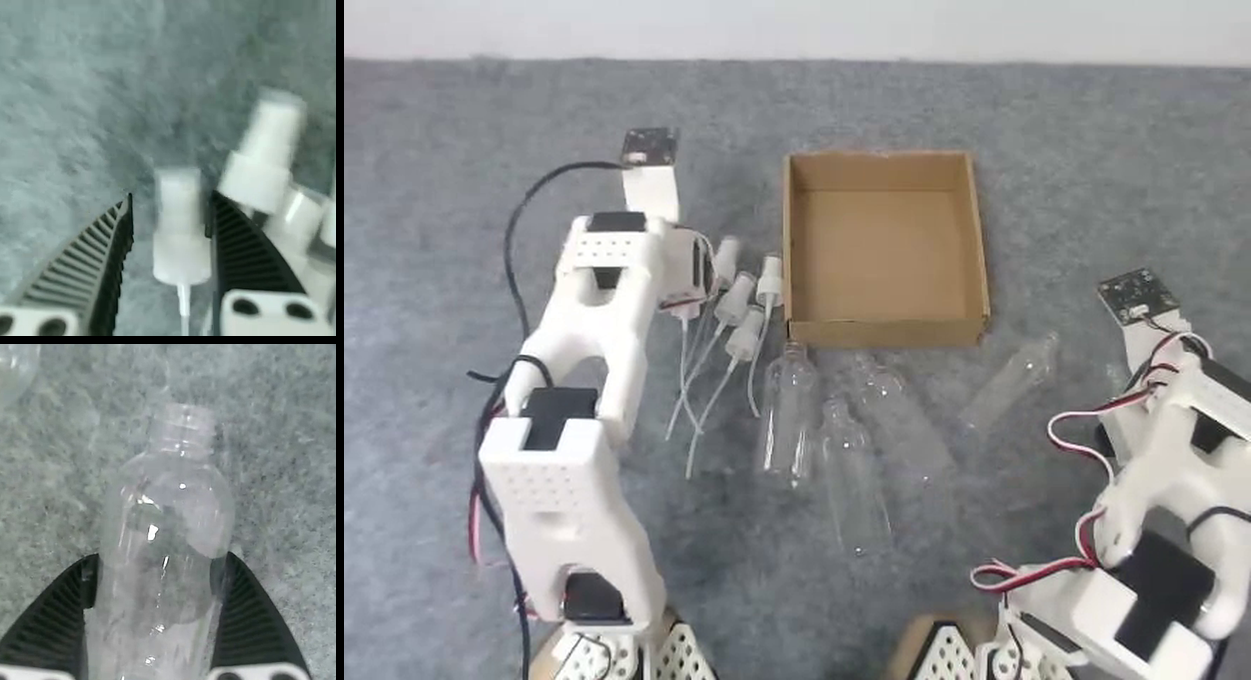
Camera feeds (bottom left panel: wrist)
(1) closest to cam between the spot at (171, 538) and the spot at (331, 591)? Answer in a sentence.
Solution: The spot at (171, 538) is closer to the camera.
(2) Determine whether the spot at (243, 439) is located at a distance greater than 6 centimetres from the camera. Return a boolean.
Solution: True
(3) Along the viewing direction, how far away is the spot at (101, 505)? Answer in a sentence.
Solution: Its depth is about 13 centimetres.
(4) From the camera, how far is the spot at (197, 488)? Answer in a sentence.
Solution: It's 12 centimetres away.
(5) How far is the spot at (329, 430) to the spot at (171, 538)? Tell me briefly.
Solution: About 7 centimetres, straight-line.
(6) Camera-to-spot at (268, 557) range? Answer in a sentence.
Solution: The depth is 14 centimetres.
